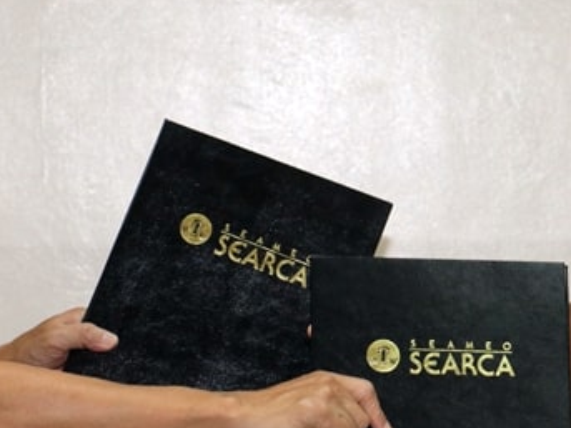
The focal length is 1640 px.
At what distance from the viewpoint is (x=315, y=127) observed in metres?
4.02

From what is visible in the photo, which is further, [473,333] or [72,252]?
[72,252]

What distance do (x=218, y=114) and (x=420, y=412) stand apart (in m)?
1.95

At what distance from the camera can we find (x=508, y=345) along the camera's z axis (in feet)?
7.03

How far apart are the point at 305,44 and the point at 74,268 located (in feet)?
2.58

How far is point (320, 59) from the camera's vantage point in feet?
13.1

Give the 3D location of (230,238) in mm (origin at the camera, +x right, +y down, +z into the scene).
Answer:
(-79, 36, 2373)

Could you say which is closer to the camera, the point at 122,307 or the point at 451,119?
the point at 122,307

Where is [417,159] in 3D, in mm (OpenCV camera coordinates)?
(322, -134, 4014)

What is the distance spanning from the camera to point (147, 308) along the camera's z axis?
7.92ft

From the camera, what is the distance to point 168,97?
4012mm

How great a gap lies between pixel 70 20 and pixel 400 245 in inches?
38.2

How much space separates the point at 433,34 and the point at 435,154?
0.96 ft

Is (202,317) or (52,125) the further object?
(52,125)

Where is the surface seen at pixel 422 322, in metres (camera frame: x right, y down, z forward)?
(0.18, 0.14, 2.16)

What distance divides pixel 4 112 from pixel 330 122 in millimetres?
793

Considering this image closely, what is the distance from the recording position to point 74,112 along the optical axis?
158 inches

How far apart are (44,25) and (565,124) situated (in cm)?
129

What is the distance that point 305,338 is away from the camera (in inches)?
94.6

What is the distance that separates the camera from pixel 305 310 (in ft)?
7.86

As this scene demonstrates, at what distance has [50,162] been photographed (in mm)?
4004
